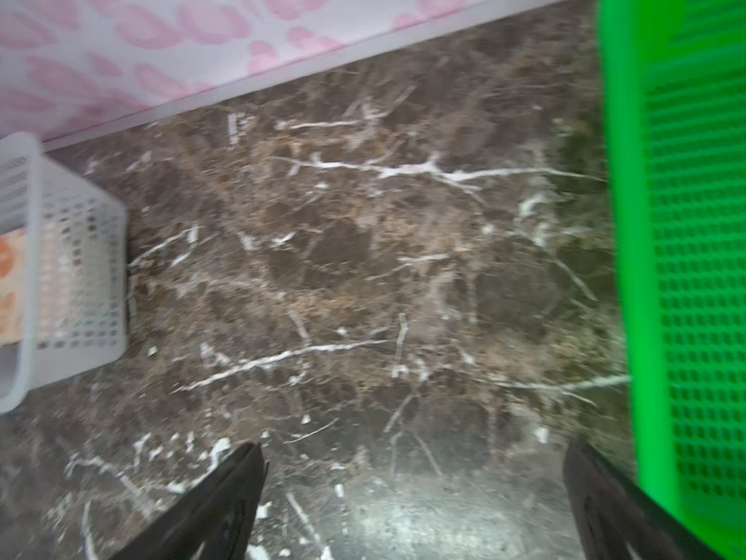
Operator: Say the move that gets the fingers lined up with the green basket at column 733, row 80. Use centimeters.
Robot: 23.0 to the right, then 10.7 up
Operator: Say the depth of the green basket at column 733, row 80. Use centimeters. Number only.
Robot: 22.2
